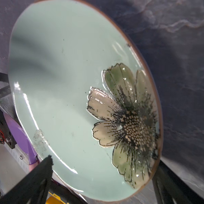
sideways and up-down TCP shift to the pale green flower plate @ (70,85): left: 0.031 meters, then up: 0.044 meters
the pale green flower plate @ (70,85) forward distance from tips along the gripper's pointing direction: 0.054 meters
